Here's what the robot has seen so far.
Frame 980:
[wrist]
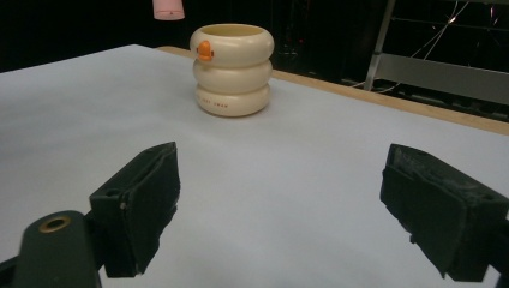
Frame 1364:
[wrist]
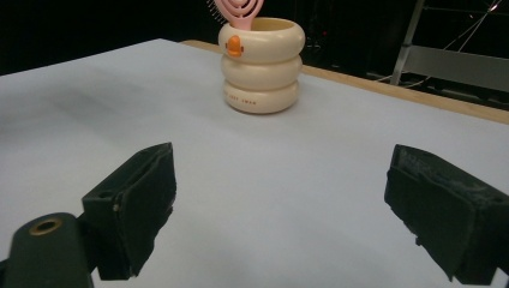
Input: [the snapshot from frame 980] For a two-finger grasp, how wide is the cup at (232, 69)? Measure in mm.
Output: About 97 millimetres.
